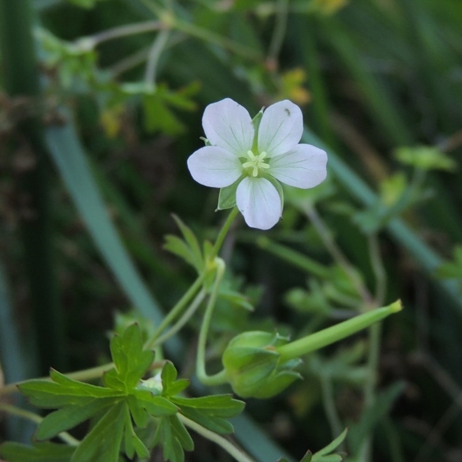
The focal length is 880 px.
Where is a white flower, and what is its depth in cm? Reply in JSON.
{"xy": [257, 157], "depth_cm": 9.9}
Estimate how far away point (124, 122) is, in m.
0.173
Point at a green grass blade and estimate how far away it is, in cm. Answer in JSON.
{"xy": [97, 214], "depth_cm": 15.3}
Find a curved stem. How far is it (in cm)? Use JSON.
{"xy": [205, 331], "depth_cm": 10.8}
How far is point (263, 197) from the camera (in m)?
0.097
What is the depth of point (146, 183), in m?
0.195
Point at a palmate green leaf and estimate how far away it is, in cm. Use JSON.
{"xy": [105, 402], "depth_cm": 10.0}
